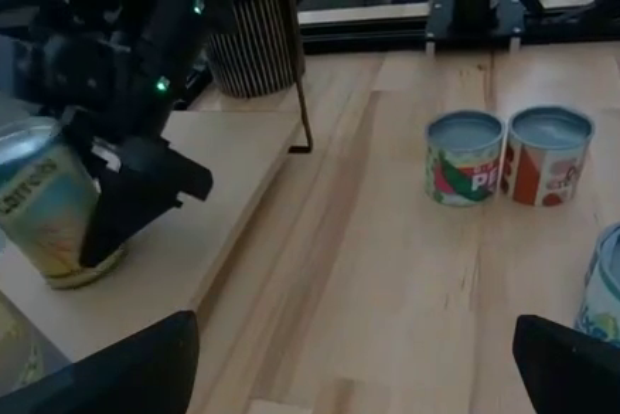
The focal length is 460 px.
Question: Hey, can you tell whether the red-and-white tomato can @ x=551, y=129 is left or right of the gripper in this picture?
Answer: right

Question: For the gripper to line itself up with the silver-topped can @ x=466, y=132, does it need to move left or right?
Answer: right

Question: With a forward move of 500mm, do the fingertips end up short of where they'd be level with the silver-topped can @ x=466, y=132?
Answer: no

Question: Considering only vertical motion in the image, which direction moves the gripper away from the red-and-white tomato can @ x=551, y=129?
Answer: down

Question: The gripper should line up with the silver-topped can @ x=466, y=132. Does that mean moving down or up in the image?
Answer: up

